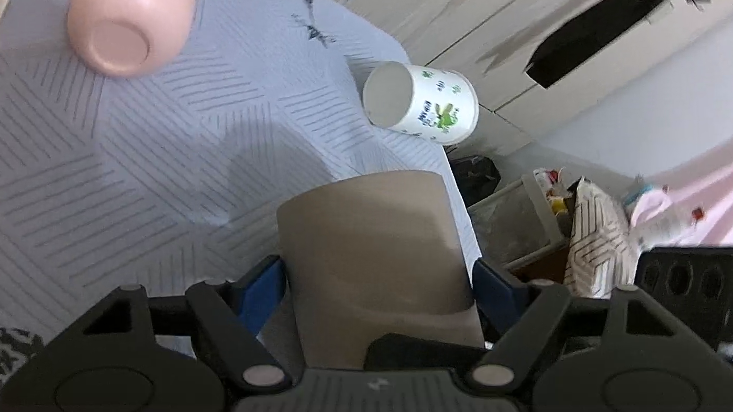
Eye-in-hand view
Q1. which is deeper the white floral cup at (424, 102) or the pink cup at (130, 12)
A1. The white floral cup is deeper.

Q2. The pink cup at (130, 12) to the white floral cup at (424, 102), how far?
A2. About 21.2cm apart.

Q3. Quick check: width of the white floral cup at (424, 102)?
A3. 5.5cm wide.

